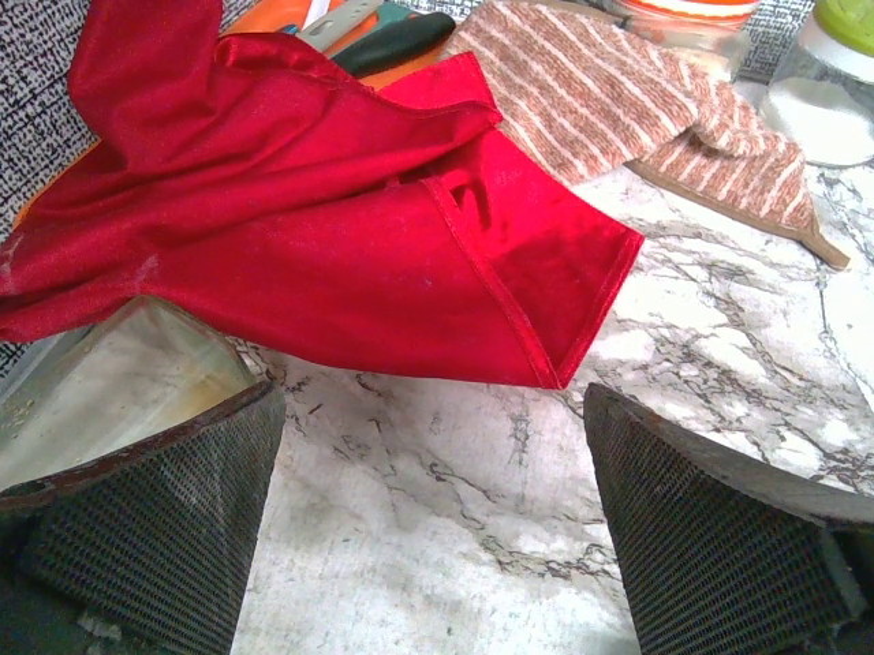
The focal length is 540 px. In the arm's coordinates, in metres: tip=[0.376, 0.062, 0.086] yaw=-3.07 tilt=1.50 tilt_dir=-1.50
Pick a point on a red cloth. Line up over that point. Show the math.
Red cloth: at (347, 225)
Going straight down, the gripper lands at: (411, 491)
Error right in the image ≈ -0.030 m
Error up in the image ≈ 0.096 m
Image right, in the arm's axes = (cos(yaw), sin(yaw)) = (cos(-3.07), sin(-3.07)) = (-0.997, -0.072)
Image up, in the arm's axes = (-sin(yaw), cos(yaw)) = (0.072, -0.997)
Move = error right * image right + error up * image up = -0.030 * (-0.997, -0.072) + 0.096 * (0.072, -0.997) = (0.037, -0.094) m
New position = tip + move = (0.376, 0.062) + (0.037, -0.094) = (0.413, -0.032) m
Length of the move = sqrt(0.037^2 + (-0.094)^2) = 0.101 m
Lined up before moving (within 0.02 m)? 0.101 >= 0.02, so no
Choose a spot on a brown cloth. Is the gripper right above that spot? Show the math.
Brown cloth: at (593, 98)
Going straight down, the gripper lands at: (411, 491)
Error right in the image ≈ 0.099 m
Error up in the image ≈ 0.213 m
Image right, in the arm's axes = (cos(yaw), sin(yaw)) = (cos(-3.07), sin(-3.07)) = (-0.997, -0.072)
Image up, in the arm's axes = (-sin(yaw), cos(yaw)) = (0.072, -0.997)
Move = error right * image right + error up * image up = 0.099 * (-0.997, -0.072) + 0.213 * (0.072, -0.997) = (-0.083, -0.219) m
New position = tip + move = (0.376, 0.062) + (-0.083, -0.219) = (0.293, -0.157) m
Length of the move = sqrt((-0.083)^2 + (-0.219)^2) = 0.234 m
Lined up (within 0.02 m)? 0.234 >= 0.02, so no
